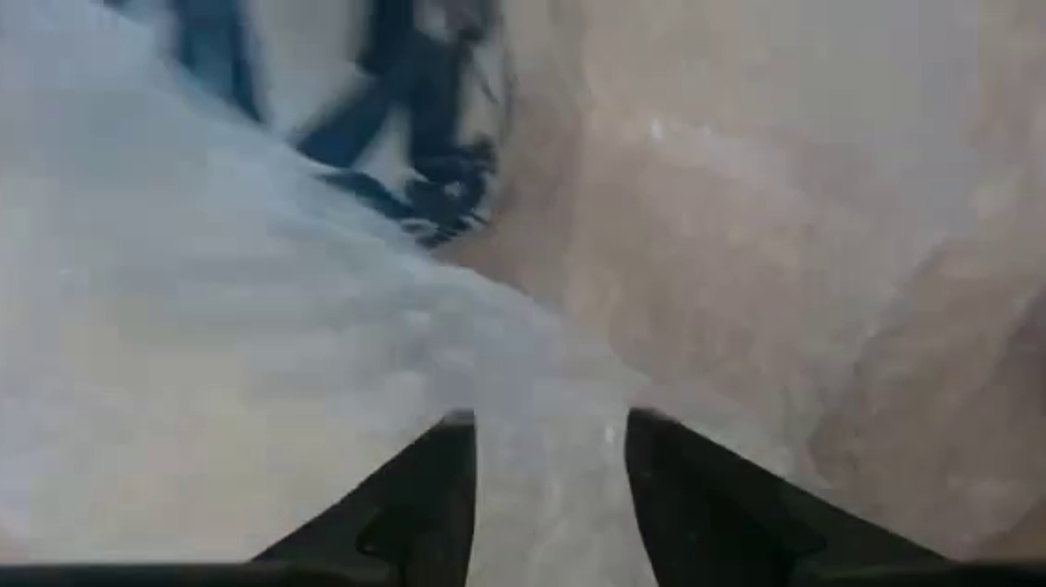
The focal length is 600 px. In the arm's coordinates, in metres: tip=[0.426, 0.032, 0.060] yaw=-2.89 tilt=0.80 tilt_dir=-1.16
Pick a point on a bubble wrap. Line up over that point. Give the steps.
Bubble wrap: at (548, 510)
Where the gripper would land: (577, 492)
Gap right in the picture ≈ -0.007 m
Gap up in the picture ≈ -0.004 m
Picture right, in the arm's axes = (cos(yaw), sin(yaw)) = (cos(-2.89), sin(-2.89)) = (-0.969, -0.249)
Picture up, in the arm's axes = (-sin(yaw), cos(yaw)) = (0.249, -0.969)
Move = gap right × picture right + gap up × picture up = -0.007 × (-0.969, -0.249) + (-0.004) × (0.249, -0.969) = (0.006, 0.006) m
Target = tip + move = (0.426, 0.032) + (0.006, 0.006) = (0.432, 0.038) m
Distance to move = √(0.006² + 0.006²) = 0.008 m
Lined up before the move (within 0.02 m)? 0.008 < 0.02, so yes
